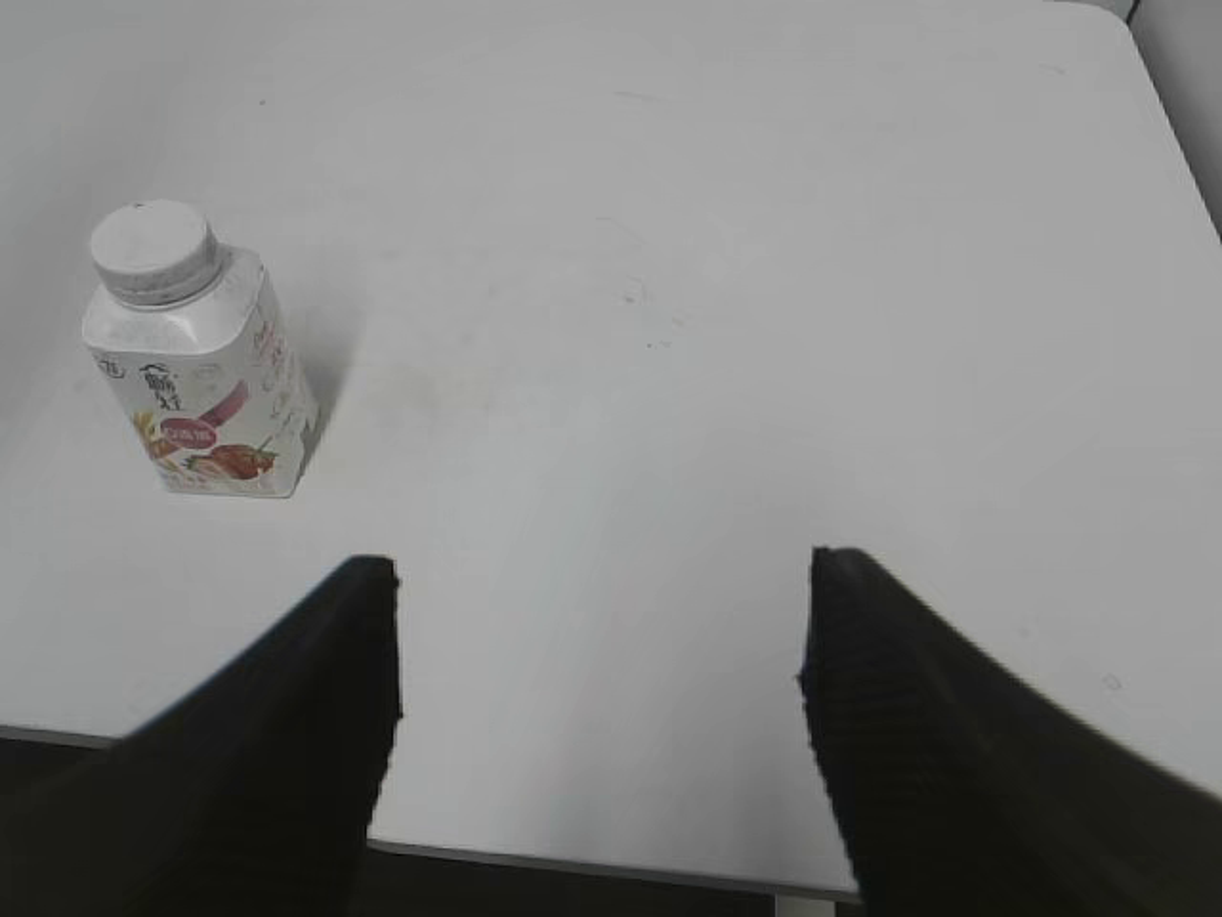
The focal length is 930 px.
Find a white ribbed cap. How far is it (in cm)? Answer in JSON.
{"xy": [155, 249], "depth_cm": 30.4}
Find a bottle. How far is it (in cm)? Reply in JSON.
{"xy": [184, 325], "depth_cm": 31.5}
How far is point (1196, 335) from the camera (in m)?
0.460
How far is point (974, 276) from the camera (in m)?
0.483
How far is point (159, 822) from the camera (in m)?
0.066
